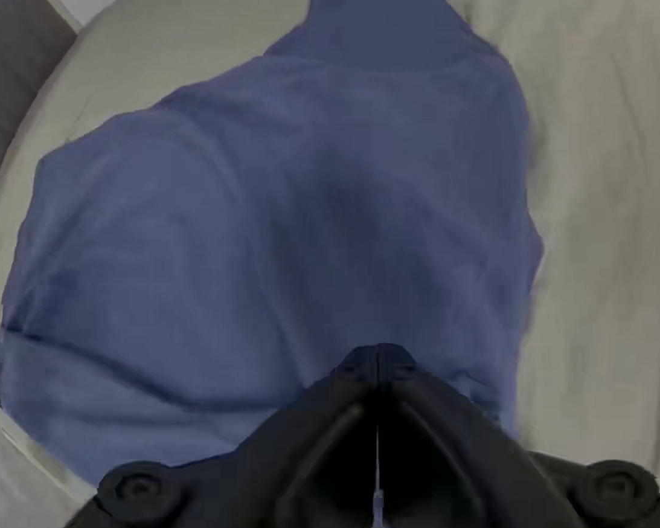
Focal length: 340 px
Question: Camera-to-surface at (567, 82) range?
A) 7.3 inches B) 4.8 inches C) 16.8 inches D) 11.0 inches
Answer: A

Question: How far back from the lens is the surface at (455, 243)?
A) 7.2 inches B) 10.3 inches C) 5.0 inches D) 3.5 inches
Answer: A

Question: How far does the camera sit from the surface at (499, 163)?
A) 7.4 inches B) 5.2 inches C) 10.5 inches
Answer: A

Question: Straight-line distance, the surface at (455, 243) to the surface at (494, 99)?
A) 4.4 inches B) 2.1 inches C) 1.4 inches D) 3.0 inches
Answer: A

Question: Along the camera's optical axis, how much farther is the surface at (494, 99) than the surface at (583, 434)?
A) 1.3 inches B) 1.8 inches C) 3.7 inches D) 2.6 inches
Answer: D

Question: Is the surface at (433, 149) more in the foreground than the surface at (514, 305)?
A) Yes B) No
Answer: B

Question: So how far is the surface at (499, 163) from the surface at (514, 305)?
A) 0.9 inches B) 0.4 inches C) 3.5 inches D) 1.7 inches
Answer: C

